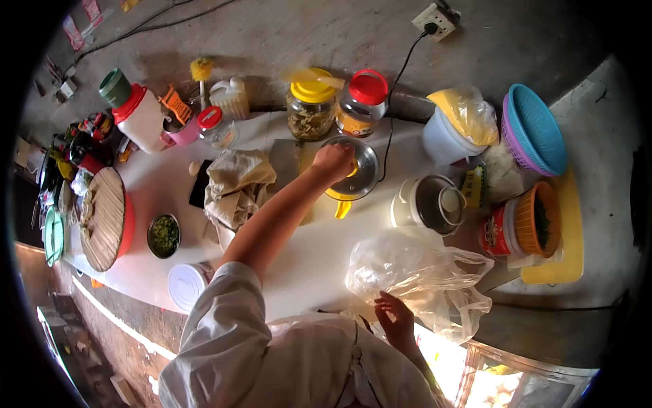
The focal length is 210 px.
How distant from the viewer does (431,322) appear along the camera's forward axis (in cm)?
42.7

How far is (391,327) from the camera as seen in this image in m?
0.333

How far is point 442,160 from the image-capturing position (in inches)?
26.76

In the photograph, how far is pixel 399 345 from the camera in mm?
324

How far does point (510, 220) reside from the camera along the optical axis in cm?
50.1

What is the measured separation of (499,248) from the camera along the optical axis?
55.6 centimetres

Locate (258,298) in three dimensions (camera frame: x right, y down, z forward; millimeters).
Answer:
(-92, 127, 233)

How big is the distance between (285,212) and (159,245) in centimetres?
53.1

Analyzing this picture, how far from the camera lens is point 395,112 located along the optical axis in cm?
70.0

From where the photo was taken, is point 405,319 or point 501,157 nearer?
point 405,319

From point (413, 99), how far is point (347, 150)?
0.485m

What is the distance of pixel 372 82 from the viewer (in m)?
0.510

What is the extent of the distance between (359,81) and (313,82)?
0.422 feet

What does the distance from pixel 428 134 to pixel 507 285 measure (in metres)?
0.864

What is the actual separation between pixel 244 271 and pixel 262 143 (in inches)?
20.65

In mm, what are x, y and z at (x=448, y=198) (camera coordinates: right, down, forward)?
(320, -3, 497)

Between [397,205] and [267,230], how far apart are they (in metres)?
0.402

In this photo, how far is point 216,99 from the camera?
1.791 feet

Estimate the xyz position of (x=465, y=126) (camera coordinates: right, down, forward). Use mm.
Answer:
(408, -218, 501)

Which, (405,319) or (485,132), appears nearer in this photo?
(405,319)
